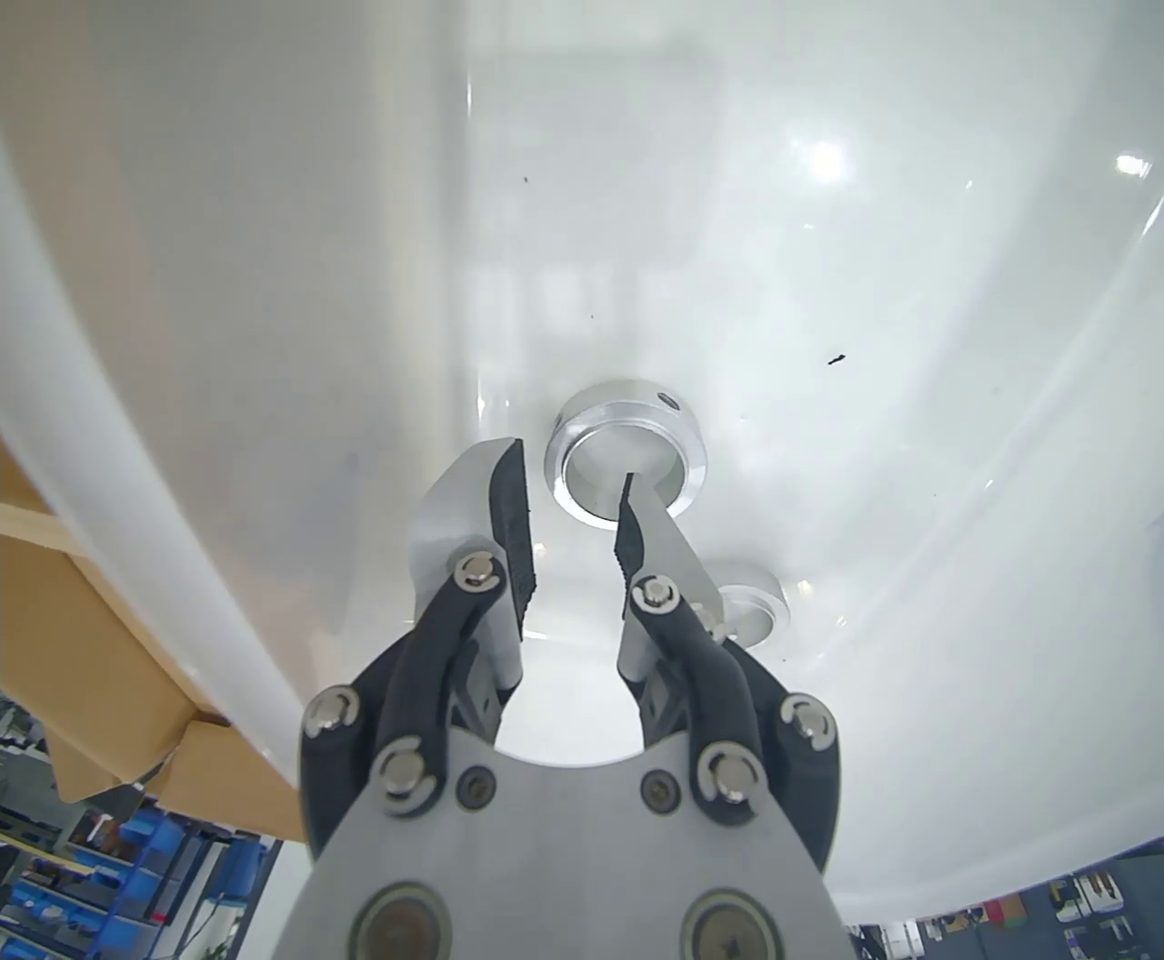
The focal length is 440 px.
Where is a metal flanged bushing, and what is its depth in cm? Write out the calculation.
Position in the image: (616, 428)
Edges: (545, 469), (701, 436)
Apparent size = √((701 − 545)² + (469 − 436)²) = 159 px
Physical size ≈ 4.8 cm
Depth = focal length × physical size ÷ apparent size = 440 × 4.8 ÷ 159 = 13.3 cm
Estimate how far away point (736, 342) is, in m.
0.120
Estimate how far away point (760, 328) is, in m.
0.117
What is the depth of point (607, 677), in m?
0.234
